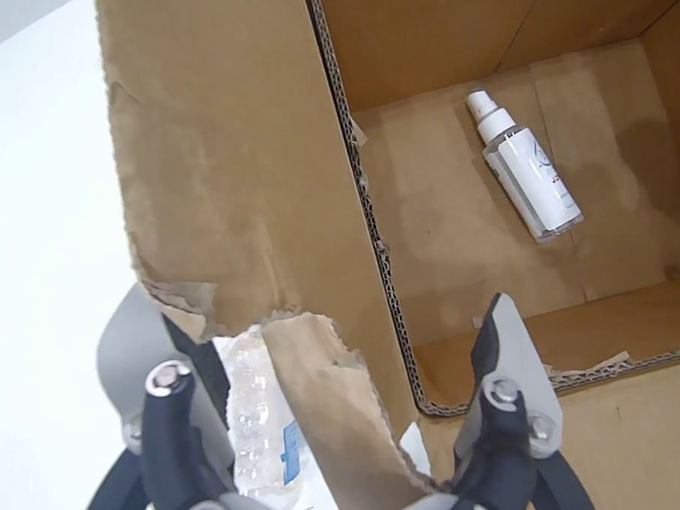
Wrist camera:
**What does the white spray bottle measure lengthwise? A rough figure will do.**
0.15 meters end to end.

